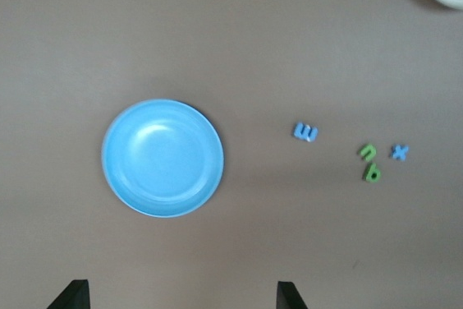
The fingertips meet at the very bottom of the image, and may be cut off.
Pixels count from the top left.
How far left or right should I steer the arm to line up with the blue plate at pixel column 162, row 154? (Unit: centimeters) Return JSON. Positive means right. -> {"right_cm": -6}
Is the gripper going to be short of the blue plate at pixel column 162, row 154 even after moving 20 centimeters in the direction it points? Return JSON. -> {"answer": true}
